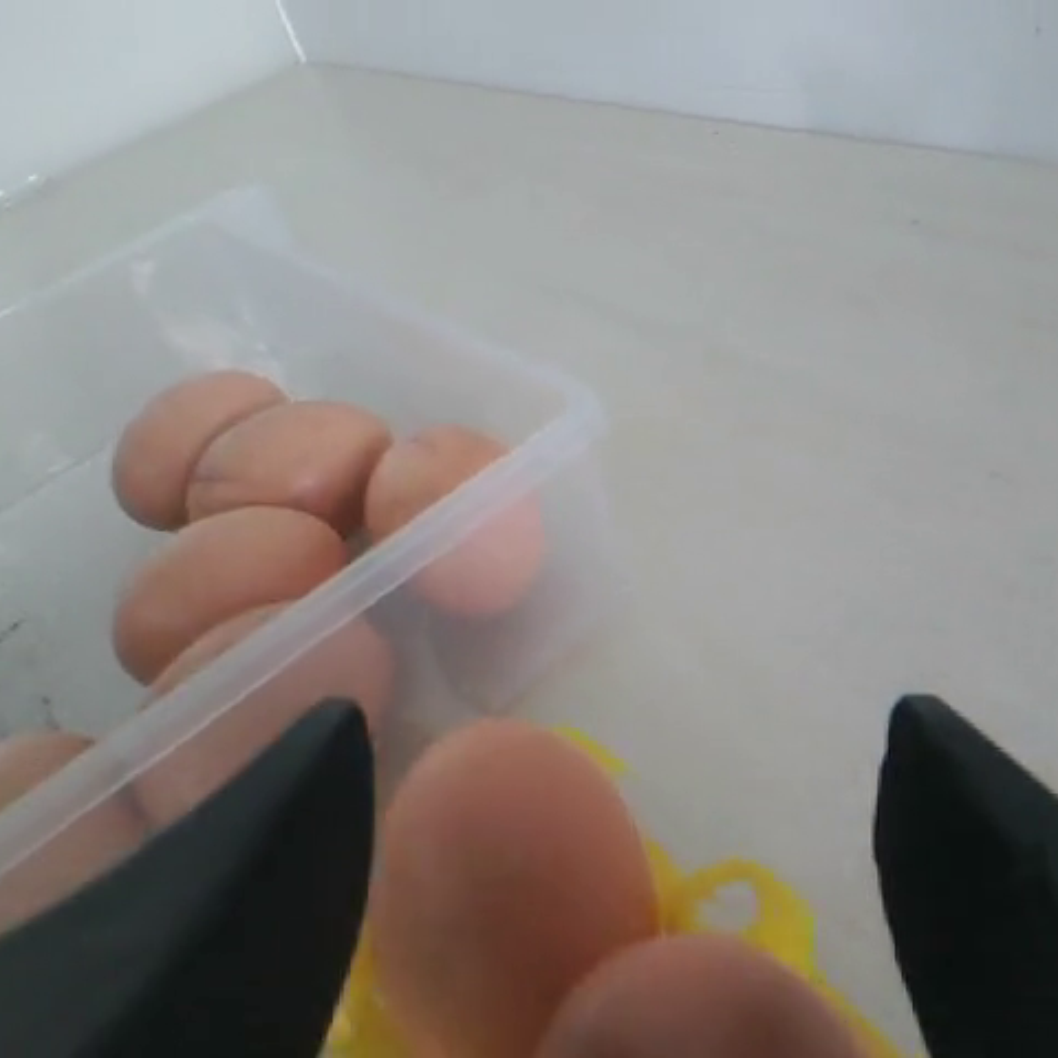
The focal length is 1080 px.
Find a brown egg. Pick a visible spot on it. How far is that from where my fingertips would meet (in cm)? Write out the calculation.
Where the fingertips would meet: at (624, 771), depth ≈ 12.0 cm
Brown egg: at (243, 560), depth ≈ 25.7 cm
Ahead = object depth - fingertip depth = 25.7 - 12.0 = 13.7 cm
Right of the fingertips ≈ -9.0 cm
Down from the fingertips ≈ -1.3 cm
Distance = sqrt(ahead^2 + right^2 + down^2) = sqrt(13.7^2 + (-9.0)^2 + (-1.3)^2) = 16.4 cm
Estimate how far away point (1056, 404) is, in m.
0.288
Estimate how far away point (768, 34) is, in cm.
46.0
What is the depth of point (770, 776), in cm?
22.0
